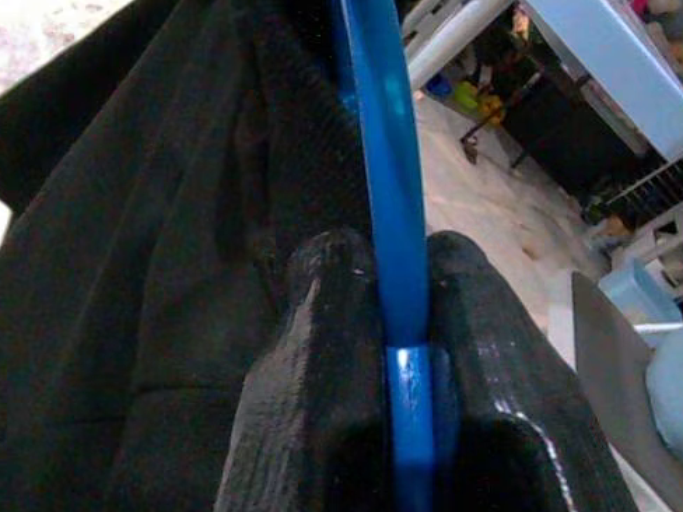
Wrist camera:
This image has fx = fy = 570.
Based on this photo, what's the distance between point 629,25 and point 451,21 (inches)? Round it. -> 16 in
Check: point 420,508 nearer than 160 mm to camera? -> Yep
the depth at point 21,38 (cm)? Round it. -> 98 cm
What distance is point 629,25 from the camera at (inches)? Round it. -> 18 in
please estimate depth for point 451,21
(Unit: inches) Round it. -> 33 in
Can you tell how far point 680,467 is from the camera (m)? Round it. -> 0.85 m
